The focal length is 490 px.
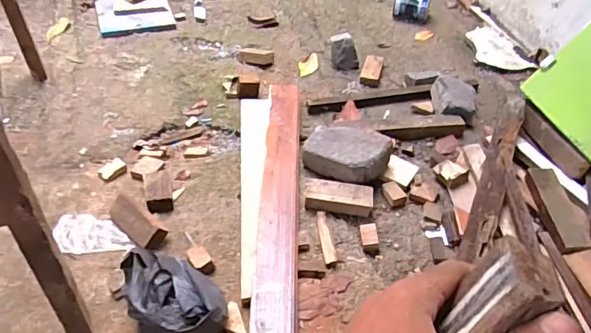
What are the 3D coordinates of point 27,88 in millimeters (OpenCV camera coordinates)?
(-782, -228, 1452)

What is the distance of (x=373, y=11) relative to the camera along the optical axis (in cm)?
181.6

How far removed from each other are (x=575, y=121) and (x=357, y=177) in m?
0.567

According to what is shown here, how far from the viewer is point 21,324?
0.927 metres

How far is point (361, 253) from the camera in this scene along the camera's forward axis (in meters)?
1.055

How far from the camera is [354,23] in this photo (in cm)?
174.9

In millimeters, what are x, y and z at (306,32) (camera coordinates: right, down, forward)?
(38, -474, 1721)

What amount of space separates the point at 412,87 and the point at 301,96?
0.338 meters

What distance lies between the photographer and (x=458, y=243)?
1035 mm

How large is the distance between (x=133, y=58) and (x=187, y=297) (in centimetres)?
93.8

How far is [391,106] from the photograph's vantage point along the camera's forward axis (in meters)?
1.430

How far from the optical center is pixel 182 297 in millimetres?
919

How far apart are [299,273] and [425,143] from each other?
20.50 inches

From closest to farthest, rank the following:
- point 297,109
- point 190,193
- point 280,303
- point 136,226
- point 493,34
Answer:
point 280,303
point 136,226
point 190,193
point 297,109
point 493,34

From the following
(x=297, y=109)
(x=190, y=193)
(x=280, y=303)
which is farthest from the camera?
(x=297, y=109)

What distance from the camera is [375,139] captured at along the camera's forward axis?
1181 millimetres

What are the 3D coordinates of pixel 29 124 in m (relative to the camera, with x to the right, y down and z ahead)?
(-0.721, -0.114, 1.348)

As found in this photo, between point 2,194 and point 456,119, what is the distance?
42.44 inches

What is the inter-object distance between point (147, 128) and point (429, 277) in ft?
3.929

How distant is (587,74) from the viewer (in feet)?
3.842

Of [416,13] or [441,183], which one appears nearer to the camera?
[441,183]

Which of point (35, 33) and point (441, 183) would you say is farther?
point (35, 33)

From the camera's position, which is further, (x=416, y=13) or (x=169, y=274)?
(x=416, y=13)
